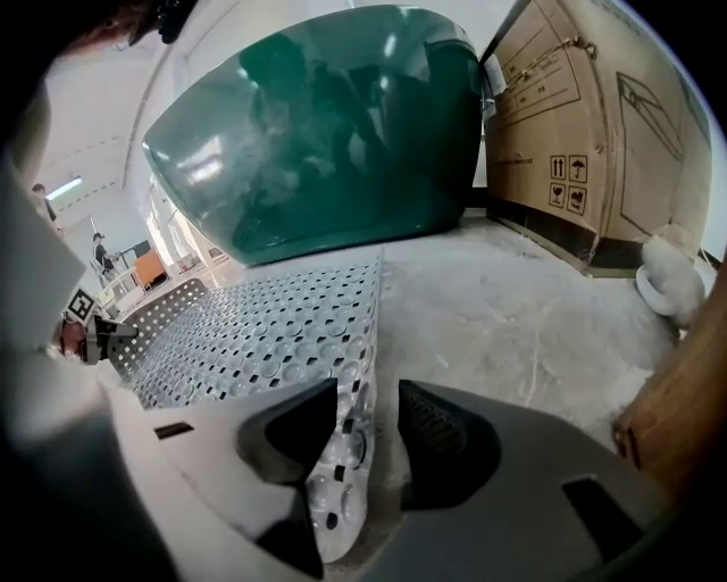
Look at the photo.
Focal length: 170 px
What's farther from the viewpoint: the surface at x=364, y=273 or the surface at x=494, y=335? The surface at x=364, y=273.
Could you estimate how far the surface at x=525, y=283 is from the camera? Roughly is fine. 18 cm.
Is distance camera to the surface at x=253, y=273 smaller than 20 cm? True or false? False.
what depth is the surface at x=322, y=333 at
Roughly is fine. 18 cm.
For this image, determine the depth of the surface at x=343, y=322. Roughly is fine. 19 cm.
